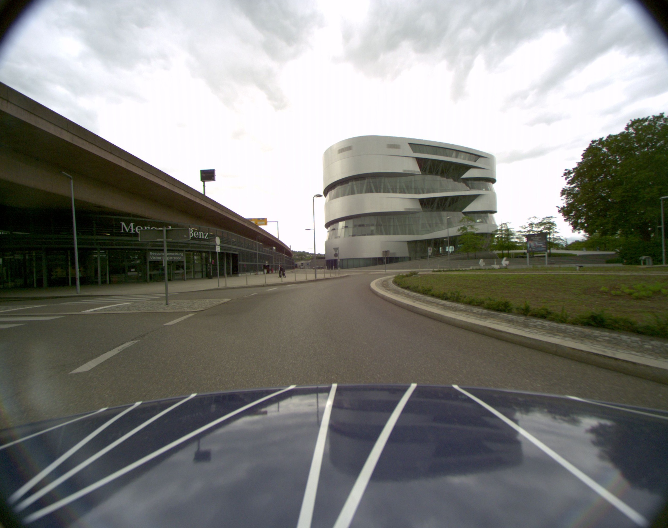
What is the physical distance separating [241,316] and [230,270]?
41.9 metres

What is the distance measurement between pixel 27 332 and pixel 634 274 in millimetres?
22753

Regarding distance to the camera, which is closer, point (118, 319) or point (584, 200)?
point (118, 319)

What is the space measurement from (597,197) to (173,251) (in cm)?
6787

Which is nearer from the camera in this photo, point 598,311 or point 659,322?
point 659,322

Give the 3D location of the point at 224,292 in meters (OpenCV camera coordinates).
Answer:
(-7.40, 1.74, 15.67)

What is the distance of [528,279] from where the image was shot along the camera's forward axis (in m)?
11.2

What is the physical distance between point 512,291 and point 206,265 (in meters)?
39.8

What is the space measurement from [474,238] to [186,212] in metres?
74.2

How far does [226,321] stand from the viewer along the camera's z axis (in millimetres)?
7253

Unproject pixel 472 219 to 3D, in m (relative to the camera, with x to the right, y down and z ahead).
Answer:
(39.13, -13.54, 66.90)

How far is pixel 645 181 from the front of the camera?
33.7 metres

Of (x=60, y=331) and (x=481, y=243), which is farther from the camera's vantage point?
(x=481, y=243)

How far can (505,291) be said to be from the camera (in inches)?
350

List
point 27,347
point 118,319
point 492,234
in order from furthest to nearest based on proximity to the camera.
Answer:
1. point 492,234
2. point 118,319
3. point 27,347

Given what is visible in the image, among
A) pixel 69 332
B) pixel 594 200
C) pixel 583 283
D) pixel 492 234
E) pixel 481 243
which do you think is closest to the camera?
pixel 69 332

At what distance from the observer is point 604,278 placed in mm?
9849

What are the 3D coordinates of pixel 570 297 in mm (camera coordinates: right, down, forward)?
(7054, 933, 7033)

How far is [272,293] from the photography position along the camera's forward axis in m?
14.6

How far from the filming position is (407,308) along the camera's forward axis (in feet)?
23.0

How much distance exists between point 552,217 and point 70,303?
87.7m

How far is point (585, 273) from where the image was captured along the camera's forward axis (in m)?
12.3

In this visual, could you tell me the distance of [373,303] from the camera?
29.3 ft
